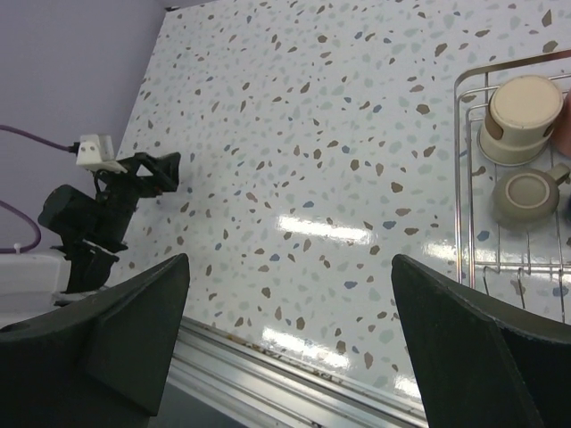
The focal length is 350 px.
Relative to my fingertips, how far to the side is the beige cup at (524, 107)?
Roughly 24.0 cm right for the beige cup at (524, 107).
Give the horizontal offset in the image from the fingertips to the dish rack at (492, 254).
25.2 cm right, more or less.
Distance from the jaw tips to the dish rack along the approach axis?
Roughly 16.3 cm ahead of the tips.
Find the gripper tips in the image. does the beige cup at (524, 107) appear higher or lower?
In the image, the beige cup at (524, 107) appears higher than the gripper tips.
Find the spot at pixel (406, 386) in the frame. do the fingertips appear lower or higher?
The fingertips are higher in the frame.
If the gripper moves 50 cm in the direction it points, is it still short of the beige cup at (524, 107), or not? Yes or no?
No
